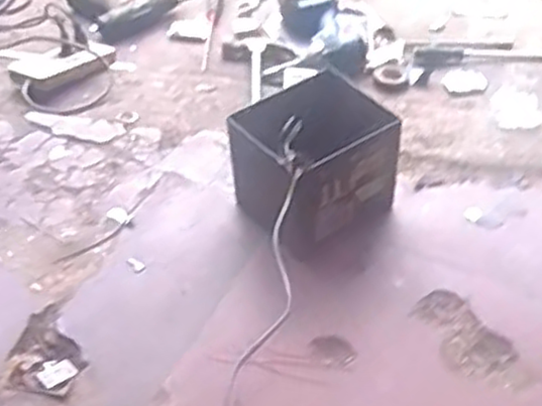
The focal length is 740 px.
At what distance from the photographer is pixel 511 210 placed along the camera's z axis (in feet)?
3.479

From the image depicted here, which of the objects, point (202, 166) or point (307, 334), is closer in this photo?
point (307, 334)

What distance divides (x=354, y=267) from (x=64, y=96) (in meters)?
0.651

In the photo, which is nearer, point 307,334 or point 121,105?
point 307,334

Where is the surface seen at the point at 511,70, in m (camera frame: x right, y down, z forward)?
(0.454, -0.245, 1.422)

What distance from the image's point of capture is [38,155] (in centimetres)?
119.2

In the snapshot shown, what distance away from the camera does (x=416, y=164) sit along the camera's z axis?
3.771ft

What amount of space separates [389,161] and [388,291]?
0.591 ft

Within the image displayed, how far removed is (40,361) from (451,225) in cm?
58.1

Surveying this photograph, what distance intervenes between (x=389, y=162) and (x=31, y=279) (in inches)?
19.93

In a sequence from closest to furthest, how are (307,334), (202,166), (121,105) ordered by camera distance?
(307,334) → (202,166) → (121,105)

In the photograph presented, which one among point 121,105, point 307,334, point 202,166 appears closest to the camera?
point 307,334

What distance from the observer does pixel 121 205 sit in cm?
110.1

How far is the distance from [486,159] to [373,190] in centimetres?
24.7

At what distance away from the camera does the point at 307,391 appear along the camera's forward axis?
0.848 m

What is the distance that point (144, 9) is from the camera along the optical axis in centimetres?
161.5

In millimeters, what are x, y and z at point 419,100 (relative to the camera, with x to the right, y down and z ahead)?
(265, -177, 1335)

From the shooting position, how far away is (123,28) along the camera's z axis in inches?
61.77

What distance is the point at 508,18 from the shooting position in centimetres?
159.9

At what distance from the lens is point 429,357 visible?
882 mm

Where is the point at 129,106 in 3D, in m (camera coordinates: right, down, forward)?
(-0.240, -0.160, 1.307)

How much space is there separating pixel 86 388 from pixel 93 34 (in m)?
0.874
